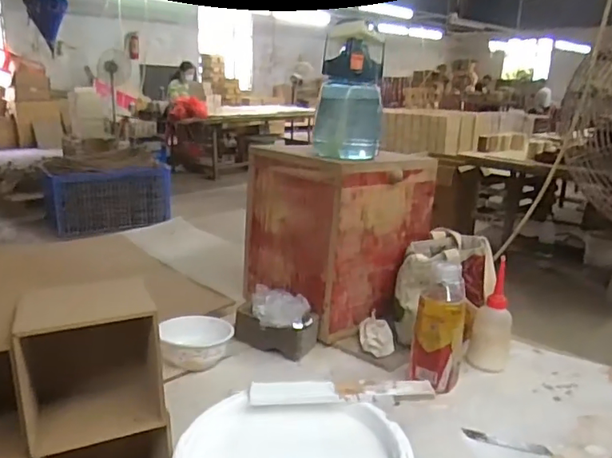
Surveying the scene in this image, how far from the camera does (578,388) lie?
78.3 centimetres

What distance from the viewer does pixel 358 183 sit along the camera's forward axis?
2.791ft

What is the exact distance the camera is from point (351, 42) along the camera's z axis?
0.844m

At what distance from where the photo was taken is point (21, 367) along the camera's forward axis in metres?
0.424

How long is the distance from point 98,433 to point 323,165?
1.707 feet

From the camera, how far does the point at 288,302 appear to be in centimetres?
84.6

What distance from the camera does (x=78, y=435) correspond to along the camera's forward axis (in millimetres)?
455

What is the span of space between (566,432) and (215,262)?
3.495ft

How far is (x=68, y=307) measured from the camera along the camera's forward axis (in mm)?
476

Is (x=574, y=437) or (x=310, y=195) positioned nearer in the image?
(x=574, y=437)

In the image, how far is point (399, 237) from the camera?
0.948m

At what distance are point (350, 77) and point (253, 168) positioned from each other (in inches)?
9.89

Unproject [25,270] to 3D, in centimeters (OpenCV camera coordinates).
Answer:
(-63.2, 9.5, 118.6)

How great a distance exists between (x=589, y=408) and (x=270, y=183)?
0.612 meters

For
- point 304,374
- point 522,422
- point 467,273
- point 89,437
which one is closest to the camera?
point 89,437

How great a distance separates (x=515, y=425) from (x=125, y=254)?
89.6 cm

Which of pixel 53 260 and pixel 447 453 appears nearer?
pixel 447 453

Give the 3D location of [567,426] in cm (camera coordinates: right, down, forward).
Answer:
(35.0, 26.4, 70.3)

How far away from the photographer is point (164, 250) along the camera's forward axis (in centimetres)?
153.7

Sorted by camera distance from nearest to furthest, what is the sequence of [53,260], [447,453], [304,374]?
[447,453] → [304,374] → [53,260]

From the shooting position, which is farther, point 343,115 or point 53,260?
point 53,260

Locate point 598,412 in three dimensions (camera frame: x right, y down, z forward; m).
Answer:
(0.403, 0.252, 0.724)

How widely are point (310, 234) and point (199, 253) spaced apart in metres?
0.739
